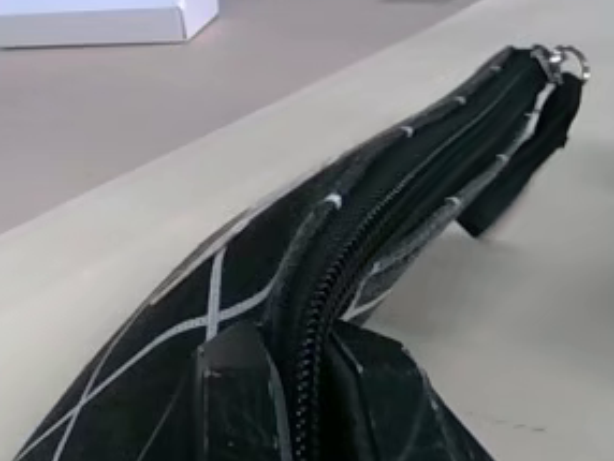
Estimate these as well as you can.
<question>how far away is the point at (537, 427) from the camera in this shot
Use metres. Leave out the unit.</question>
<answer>0.206</answer>
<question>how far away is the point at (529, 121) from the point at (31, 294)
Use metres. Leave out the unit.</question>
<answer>0.194</answer>
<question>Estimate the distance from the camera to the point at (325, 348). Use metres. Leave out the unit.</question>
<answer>0.085</answer>
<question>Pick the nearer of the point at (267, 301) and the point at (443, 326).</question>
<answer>point at (267, 301)</answer>
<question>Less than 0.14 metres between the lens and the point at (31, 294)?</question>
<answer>no</answer>
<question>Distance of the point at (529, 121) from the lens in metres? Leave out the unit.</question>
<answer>0.147</answer>
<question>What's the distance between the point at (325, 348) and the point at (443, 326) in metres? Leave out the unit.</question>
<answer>0.167</answer>
